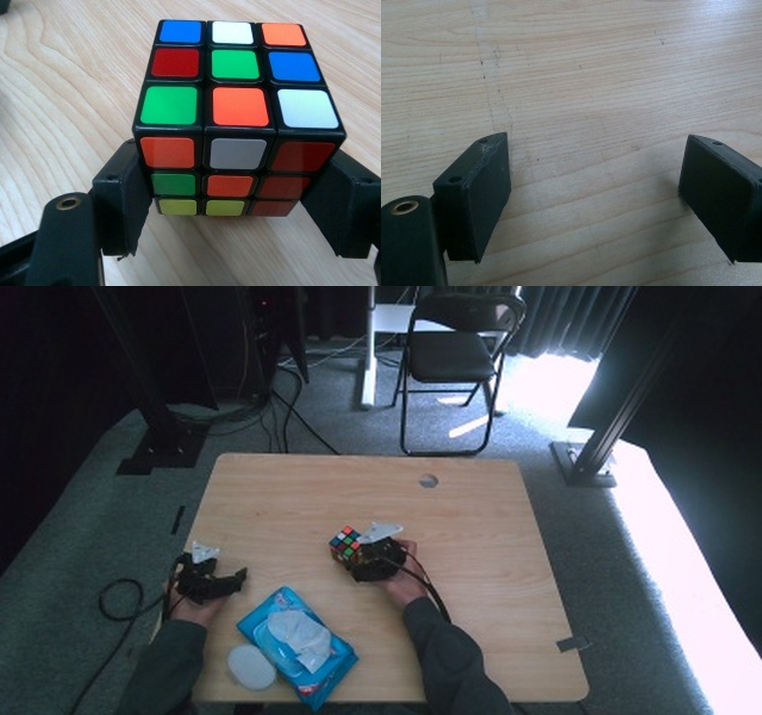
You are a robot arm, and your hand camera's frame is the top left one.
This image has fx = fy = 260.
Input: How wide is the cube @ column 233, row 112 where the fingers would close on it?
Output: 0.051m.
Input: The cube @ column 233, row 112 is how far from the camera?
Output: 0.064m.
